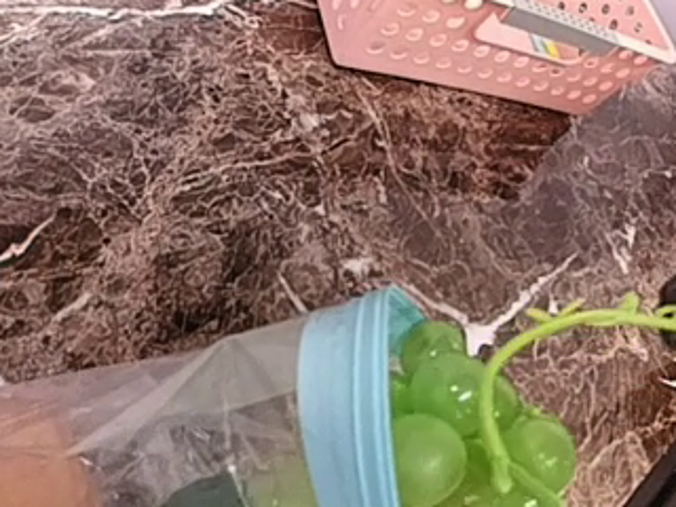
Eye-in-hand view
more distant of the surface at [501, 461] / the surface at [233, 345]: The surface at [233, 345].
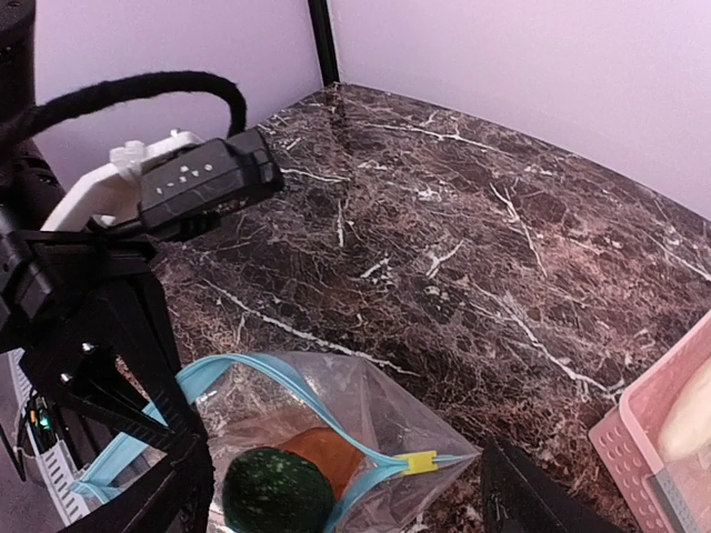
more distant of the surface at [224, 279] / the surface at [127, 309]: The surface at [224, 279].
